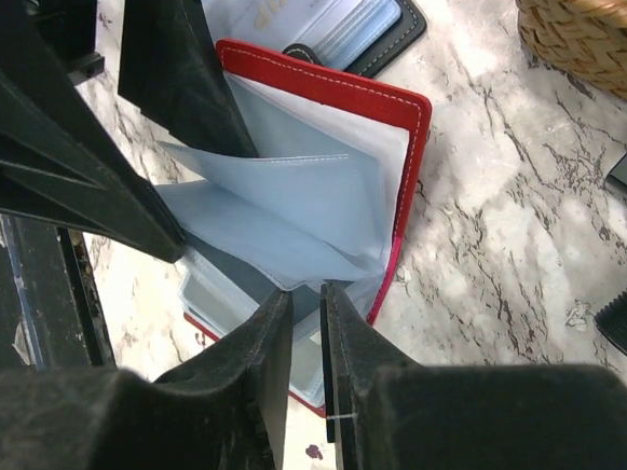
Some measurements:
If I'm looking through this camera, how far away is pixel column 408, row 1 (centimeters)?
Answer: Roughly 17.7 cm from the viewpoint.
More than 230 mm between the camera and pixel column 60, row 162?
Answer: no
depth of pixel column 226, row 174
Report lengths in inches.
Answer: It's roughly 6.5 in from the lens.
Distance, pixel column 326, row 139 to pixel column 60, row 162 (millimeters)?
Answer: Approximately 91 mm.
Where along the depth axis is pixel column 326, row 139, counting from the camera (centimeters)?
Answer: About 16.3 cm from the camera.
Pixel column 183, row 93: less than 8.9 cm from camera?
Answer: no
